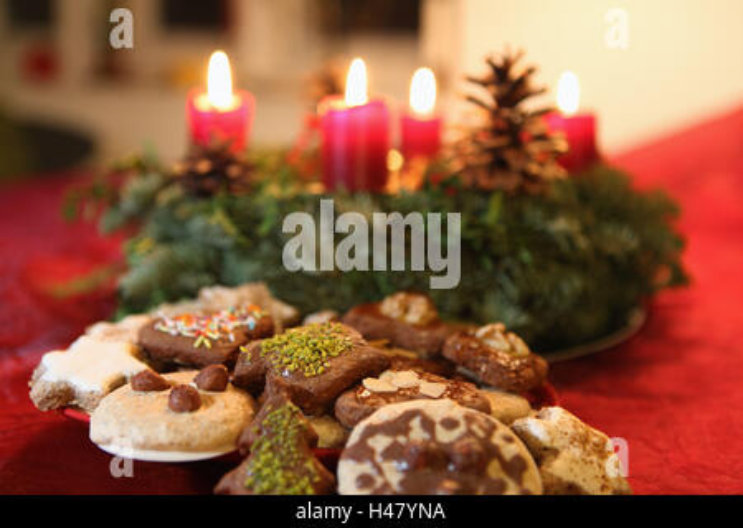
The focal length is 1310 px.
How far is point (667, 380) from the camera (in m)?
0.550
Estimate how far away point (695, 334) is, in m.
0.615
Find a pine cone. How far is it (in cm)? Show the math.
Pixel: (509, 134)
Endpoints: (504, 53), (512, 192)
Span in the image = sqrt((512 - 504)^2 + (192 - 53)^2) = 139 px
Physical span: about 6.0 cm
Distance = focal length * physical span / span in the image = 1310 * 6.0 / 139 = 56.5 cm
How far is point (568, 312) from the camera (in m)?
0.564
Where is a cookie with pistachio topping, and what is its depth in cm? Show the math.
Pixel: (309, 363)
Endpoints: (235, 372), (387, 357)
Span in the image = sqrt((387 - 235)^2 + (372 - 357)^2) = 153 px
Physical span: about 5.2 cm
Distance = focal length * physical span / span in the image = 1310 * 5.2 / 153 = 44.5 cm
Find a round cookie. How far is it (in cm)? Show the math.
Pixel: (435, 454)
Endpoints: (344, 449), (532, 459)
Span in the image = sqrt((532 - 344)^2 + (459 - 449)^2) = 188 px
Physical span: about 5.7 cm
Distance = focal length * physical span / span in the image = 1310 * 5.7 / 188 = 39.7 cm
